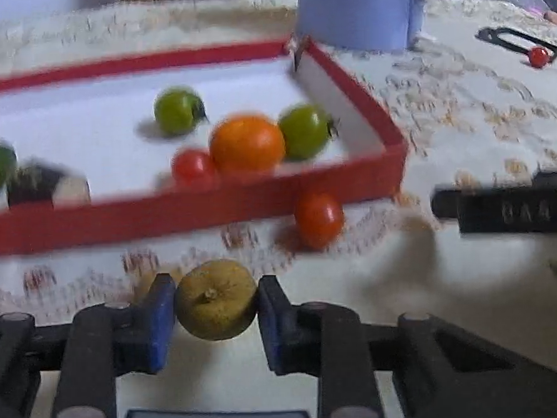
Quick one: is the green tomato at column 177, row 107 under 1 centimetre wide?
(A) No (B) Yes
(A) No
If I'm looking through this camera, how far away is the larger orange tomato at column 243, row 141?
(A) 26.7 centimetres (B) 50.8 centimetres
(A) 26.7 centimetres
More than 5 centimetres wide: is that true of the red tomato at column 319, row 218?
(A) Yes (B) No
(B) No
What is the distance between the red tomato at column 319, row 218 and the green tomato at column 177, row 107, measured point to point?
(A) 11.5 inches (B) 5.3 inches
(B) 5.3 inches
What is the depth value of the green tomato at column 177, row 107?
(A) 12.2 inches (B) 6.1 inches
(A) 12.2 inches
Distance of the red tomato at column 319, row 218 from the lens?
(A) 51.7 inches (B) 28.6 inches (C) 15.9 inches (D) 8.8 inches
(D) 8.8 inches
